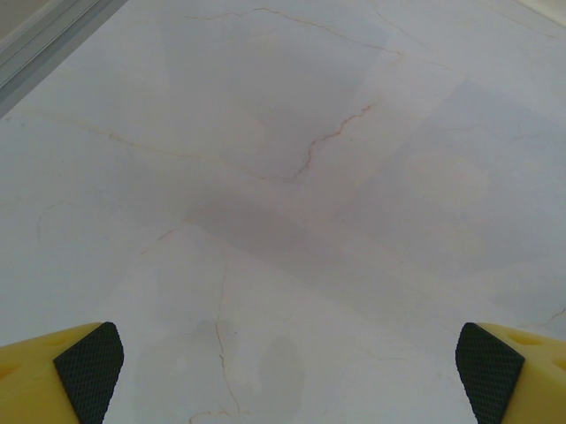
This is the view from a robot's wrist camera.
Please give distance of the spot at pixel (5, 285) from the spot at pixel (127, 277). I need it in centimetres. Around 6.2 centimeters.
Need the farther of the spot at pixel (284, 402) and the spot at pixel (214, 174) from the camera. The spot at pixel (214, 174).
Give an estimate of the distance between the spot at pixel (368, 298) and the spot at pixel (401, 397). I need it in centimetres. Around 6.0 centimeters.
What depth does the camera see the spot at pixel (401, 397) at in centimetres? Around 20.5 centimeters.
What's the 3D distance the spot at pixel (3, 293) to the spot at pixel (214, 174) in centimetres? Around 13.3 centimeters.
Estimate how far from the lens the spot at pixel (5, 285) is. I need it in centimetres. Around 18.5 centimeters.
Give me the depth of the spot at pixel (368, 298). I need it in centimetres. Around 22.2 centimeters.
